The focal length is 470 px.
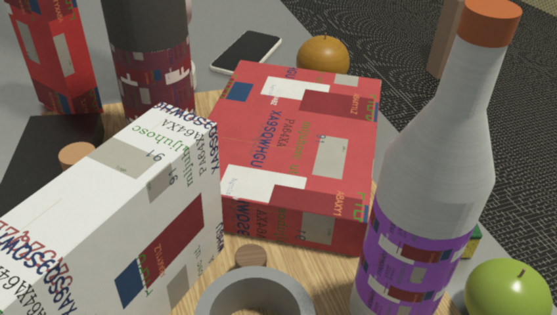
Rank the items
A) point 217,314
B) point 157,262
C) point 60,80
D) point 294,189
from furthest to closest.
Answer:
1. point 60,80
2. point 294,189
3. point 217,314
4. point 157,262

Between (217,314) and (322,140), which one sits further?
(322,140)

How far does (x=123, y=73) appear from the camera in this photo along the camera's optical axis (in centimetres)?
52.6

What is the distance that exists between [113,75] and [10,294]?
21.55 inches

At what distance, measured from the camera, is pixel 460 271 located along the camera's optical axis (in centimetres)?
49.3

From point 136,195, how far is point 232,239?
0.20m

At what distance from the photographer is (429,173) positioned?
30.3 cm

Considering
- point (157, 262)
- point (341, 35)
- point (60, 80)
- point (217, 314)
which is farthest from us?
point (341, 35)

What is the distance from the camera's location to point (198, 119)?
397 millimetres

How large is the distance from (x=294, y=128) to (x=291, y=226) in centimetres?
13.6

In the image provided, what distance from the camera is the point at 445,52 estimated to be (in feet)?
6.56

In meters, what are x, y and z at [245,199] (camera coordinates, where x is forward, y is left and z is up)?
(0.482, 0.033, -0.043)

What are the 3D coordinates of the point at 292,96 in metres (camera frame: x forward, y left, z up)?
(0.631, -0.019, 0.082)

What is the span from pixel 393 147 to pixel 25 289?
0.25 m

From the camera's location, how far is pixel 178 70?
0.53 m

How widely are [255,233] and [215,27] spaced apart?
1.709 feet

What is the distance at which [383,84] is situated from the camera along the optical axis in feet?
6.68

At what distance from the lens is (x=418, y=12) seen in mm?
2634

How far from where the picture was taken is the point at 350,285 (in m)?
0.47

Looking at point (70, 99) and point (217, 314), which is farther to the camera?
point (70, 99)

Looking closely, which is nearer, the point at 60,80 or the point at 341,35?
the point at 60,80

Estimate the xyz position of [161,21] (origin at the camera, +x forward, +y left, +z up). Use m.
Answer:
(0.487, 0.120, 0.139)

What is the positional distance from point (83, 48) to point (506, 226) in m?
1.31
